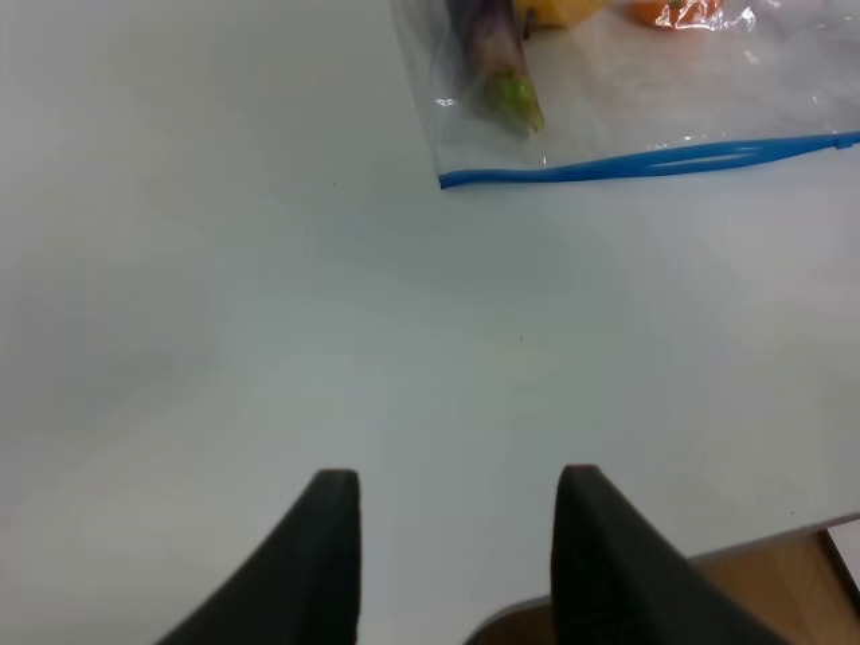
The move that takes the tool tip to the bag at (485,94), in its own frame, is 3 cm right, 1 cm up and 39 cm forward.
